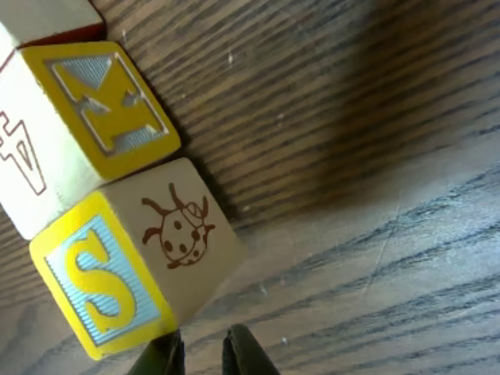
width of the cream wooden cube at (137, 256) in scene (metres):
0.031
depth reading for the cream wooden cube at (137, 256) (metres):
0.085
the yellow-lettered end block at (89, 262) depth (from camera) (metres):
0.091
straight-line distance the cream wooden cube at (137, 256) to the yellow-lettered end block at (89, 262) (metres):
0.013
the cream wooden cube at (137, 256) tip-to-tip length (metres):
0.043
